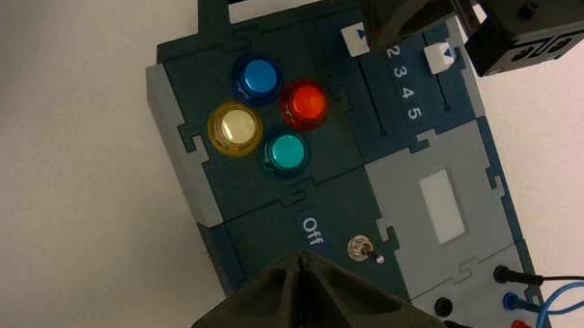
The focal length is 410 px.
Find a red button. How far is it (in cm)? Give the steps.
Location: (303, 96)
Edge pixels: (305, 81), (305, 130)
Apparent span = 130 - 81 = 49 px
Actual span ~ 3.0 cm
Depth = focal length * actual span / apparent span = 410 * 3.0 / 49 = 25.1 cm
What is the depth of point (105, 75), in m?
0.31
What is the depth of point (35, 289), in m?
0.29
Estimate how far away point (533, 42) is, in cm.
13.8
